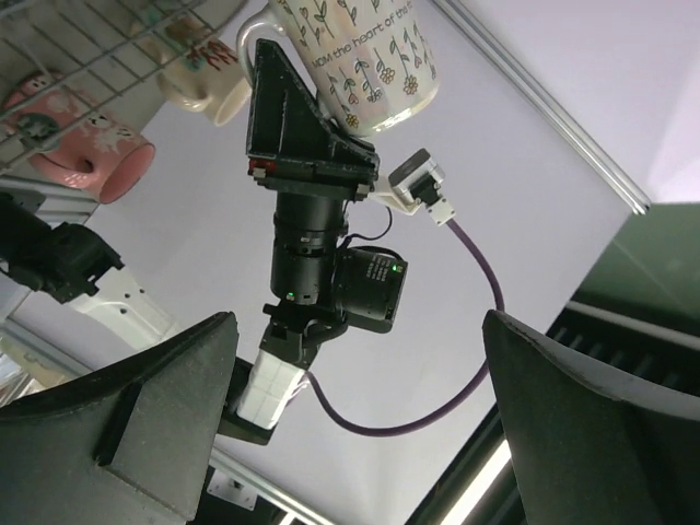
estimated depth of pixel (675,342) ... 1.83m
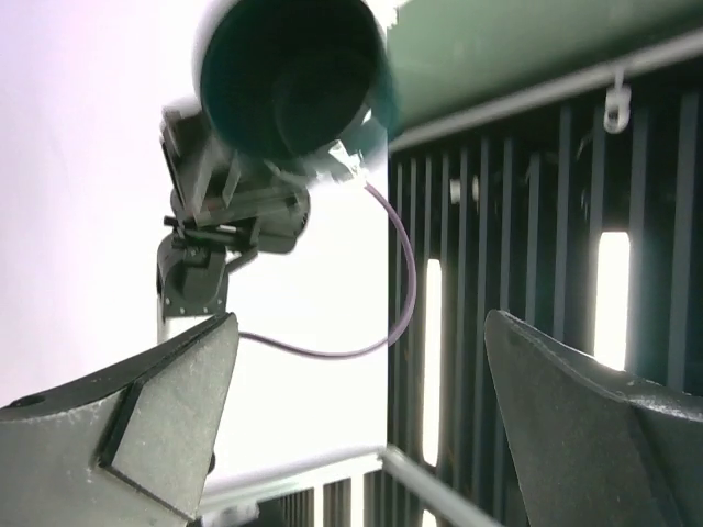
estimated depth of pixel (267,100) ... 0.22m
